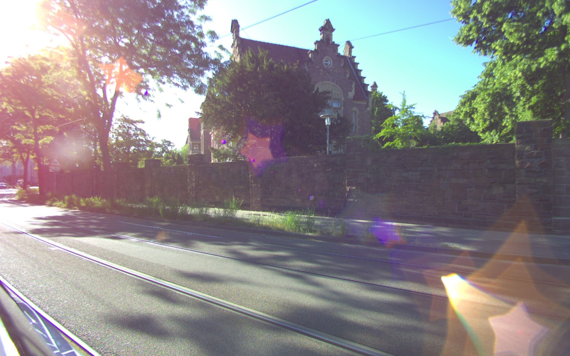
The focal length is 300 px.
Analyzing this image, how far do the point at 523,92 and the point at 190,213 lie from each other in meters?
15.3

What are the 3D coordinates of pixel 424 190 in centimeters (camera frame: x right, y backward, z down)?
(422, -913, 38)

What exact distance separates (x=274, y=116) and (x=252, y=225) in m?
9.24

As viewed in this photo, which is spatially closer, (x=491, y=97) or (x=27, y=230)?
(x=27, y=230)

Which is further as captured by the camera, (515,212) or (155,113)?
(155,113)

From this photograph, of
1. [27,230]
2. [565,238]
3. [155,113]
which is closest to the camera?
[565,238]

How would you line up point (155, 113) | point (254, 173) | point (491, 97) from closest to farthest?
1. point (254, 173)
2. point (491, 97)
3. point (155, 113)

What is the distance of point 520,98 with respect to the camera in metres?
13.6

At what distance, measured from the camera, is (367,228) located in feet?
28.4

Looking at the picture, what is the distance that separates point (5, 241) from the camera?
25.4 feet

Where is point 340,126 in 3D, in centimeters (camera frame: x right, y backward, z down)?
(356, -1938, -322)

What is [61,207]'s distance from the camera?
18.9m

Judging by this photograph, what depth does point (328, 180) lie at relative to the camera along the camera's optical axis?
1121 centimetres

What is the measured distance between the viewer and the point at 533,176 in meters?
7.54

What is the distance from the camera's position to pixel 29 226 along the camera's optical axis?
10793 millimetres

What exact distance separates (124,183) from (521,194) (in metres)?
22.4

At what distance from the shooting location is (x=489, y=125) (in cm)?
1459

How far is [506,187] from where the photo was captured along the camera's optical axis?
7.97m

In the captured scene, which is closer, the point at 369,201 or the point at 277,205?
the point at 369,201

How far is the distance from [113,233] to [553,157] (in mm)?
12066

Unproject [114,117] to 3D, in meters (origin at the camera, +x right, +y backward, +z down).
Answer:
(-8.58, -15.01, -2.95)

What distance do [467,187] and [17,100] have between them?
2840 centimetres

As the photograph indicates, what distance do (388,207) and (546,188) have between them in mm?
3914
